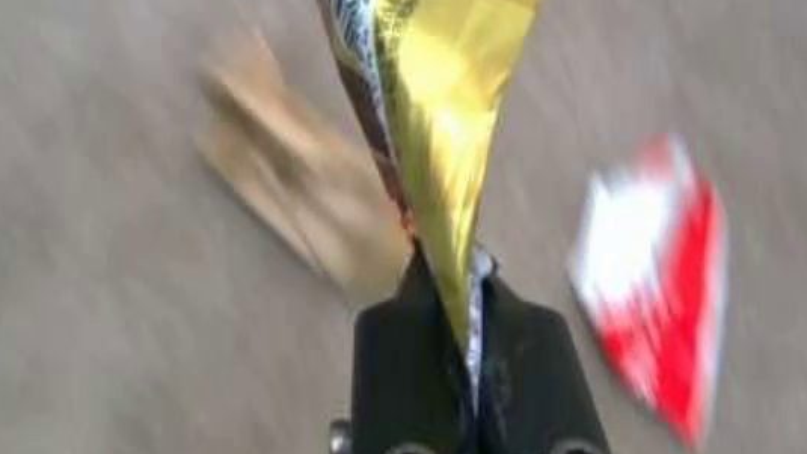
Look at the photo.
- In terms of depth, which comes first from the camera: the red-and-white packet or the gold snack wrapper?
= gold snack wrapper
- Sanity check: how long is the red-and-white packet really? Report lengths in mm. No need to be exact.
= 190
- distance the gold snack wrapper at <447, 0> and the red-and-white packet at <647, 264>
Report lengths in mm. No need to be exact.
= 433
